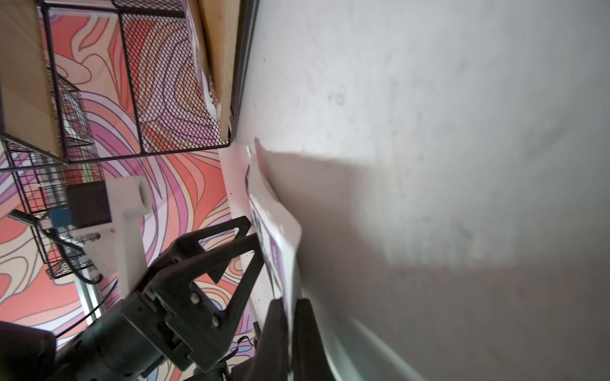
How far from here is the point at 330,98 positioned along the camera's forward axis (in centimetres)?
6.1

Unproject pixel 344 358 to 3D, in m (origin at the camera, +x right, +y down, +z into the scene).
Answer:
(0.022, 0.069, 0.093)

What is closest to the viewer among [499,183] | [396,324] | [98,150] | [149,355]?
[499,183]

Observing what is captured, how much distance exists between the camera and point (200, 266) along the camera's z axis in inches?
6.04

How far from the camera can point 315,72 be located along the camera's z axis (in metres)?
0.065

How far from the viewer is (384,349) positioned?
2.59 inches

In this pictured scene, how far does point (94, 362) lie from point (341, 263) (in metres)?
0.211

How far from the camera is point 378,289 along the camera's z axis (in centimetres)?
6.3

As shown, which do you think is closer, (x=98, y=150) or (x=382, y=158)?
(x=382, y=158)

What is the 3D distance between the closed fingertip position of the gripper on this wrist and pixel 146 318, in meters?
0.125

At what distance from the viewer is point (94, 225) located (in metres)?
0.167

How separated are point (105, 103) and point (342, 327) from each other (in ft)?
2.380

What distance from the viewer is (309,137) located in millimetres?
77

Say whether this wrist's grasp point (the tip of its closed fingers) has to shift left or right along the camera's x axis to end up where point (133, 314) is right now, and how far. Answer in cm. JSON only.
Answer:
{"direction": "left", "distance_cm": 11.4}

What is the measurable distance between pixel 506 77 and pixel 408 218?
0.028m

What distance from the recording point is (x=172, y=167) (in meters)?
0.604

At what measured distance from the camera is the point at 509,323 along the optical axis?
0.035 metres

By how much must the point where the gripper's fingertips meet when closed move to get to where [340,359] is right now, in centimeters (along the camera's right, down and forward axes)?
(2.0, 2.2, 0.3)

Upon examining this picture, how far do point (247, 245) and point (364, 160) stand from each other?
140 millimetres

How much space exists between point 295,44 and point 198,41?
0.501 feet

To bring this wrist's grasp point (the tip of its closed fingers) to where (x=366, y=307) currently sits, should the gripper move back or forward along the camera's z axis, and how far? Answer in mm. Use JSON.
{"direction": "back", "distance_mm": 24}

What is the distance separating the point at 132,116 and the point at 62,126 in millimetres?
437

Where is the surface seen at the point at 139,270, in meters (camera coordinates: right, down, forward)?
(-0.134, 0.065, 0.183)

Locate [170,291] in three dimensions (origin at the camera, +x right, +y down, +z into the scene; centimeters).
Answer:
(-8.2, 6.2, 13.9)

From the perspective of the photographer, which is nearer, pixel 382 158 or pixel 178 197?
pixel 382 158

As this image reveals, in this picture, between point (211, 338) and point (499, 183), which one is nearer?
point (499, 183)

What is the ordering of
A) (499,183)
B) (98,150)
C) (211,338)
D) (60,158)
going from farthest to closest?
(98,150)
(60,158)
(211,338)
(499,183)
